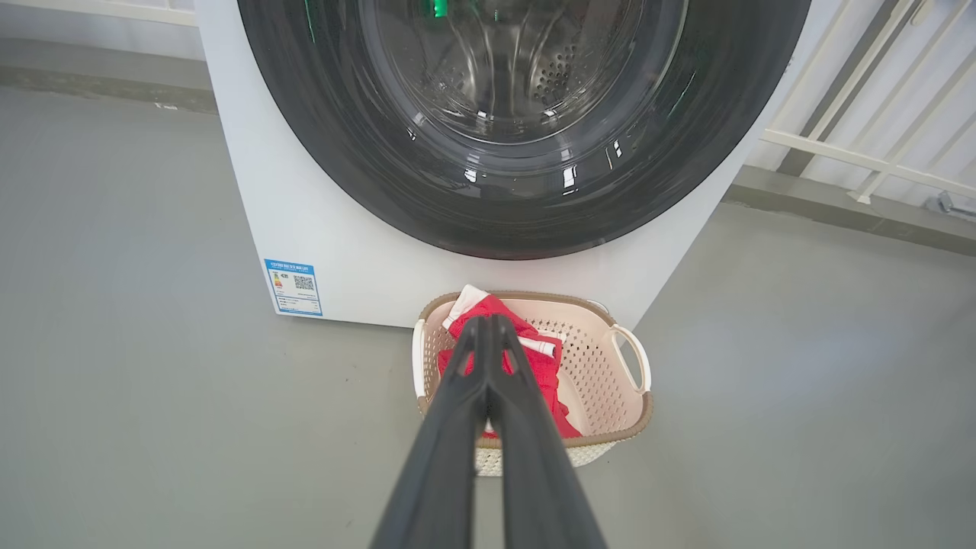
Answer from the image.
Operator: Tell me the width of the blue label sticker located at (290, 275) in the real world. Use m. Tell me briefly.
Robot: The blue label sticker located at (290, 275) measures 0.070 meters across.
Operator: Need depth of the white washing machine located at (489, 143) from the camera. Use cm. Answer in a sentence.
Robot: From the viewpoint of this photo, the white washing machine located at (489, 143) is 43.4 centimeters away.
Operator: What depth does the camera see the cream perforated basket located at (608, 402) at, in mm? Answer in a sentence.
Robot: The depth of the cream perforated basket located at (608, 402) is 556 millimeters.
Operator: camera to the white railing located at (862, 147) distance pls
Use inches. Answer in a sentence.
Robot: The range from the camera to the white railing located at (862, 147) is 50.5 inches.
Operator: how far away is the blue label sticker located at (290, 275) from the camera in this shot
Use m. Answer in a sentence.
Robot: The z-distance from the camera to the blue label sticker located at (290, 275) is 0.534 meters.
